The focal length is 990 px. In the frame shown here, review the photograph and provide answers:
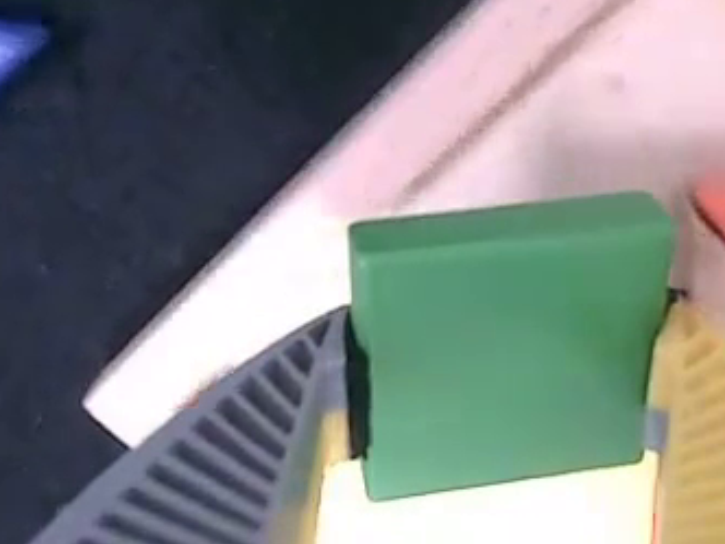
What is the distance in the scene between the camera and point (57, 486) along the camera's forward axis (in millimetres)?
167

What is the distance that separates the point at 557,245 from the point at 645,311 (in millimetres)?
15

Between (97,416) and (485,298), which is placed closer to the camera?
(485,298)

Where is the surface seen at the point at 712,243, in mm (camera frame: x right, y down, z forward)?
(47, -4, 132)

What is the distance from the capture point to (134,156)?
0.141 m

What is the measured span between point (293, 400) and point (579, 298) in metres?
0.035

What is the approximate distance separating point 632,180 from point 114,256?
75 millimetres

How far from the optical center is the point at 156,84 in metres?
0.136

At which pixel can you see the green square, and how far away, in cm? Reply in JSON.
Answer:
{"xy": [509, 376], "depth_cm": 12.1}

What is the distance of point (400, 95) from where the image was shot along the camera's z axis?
129 mm

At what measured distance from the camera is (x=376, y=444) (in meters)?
0.125

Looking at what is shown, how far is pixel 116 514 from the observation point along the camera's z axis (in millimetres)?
94

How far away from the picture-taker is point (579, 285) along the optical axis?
11.5 centimetres

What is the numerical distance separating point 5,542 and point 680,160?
124 millimetres

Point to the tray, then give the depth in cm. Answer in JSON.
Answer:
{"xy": [420, 145], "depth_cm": 13.2}

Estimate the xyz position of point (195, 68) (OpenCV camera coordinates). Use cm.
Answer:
(-2.3, -2.7, 13.5)

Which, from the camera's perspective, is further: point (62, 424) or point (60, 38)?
point (62, 424)

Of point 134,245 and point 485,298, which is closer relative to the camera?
point 485,298

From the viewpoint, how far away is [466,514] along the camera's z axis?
15.7 centimetres
